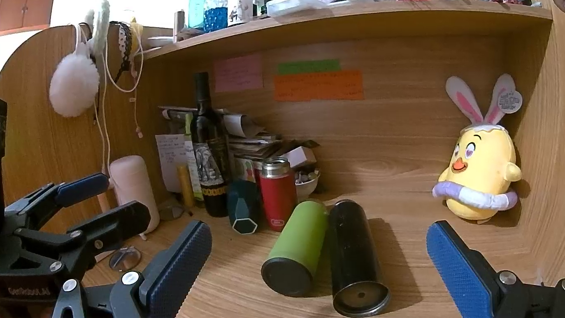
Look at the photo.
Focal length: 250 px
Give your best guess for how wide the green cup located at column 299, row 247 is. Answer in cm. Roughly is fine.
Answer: 6 cm.
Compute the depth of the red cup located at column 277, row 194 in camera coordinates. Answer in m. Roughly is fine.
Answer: 0.42 m.
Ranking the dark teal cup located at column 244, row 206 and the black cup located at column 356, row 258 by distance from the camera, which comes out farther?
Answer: The dark teal cup.
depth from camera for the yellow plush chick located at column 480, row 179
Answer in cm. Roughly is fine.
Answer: 35 cm.
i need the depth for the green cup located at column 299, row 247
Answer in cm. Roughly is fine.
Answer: 30 cm.
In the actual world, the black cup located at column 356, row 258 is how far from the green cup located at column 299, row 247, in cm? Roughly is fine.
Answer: 7 cm.
